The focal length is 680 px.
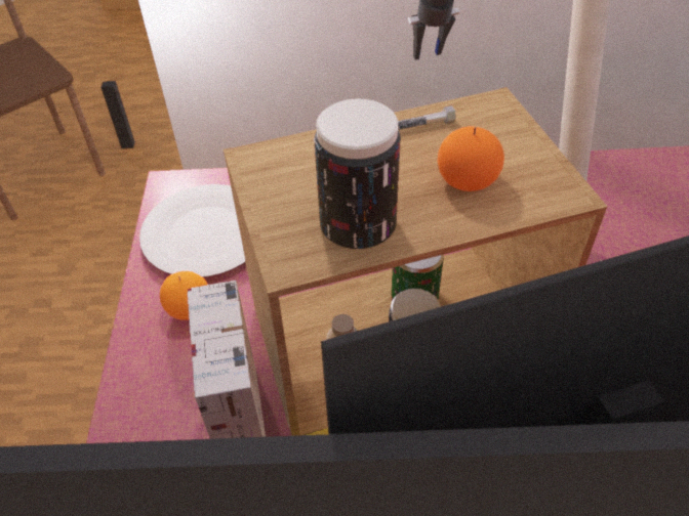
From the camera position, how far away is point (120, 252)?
2459 mm

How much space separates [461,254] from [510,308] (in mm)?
655

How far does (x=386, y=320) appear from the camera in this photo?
1.05 meters

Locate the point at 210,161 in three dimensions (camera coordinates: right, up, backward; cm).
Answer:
(-32.7, 23.7, -164.9)

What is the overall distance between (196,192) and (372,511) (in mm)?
842

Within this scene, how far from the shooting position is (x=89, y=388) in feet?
6.82

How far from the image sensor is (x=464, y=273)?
1108mm

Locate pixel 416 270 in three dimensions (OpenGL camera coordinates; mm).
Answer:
(103, -18, -973)

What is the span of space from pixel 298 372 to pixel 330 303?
0.13m

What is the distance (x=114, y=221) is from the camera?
256.7cm

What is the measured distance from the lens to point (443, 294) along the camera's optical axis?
3.546 feet

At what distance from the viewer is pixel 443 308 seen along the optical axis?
18.47 inches

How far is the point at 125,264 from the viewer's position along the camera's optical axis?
2.42m

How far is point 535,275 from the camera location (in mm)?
942

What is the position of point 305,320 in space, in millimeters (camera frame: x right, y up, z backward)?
(-61, -98, -1051)

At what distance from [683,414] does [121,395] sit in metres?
0.73

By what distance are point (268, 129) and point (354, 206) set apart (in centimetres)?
96.7

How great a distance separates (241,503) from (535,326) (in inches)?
10.19
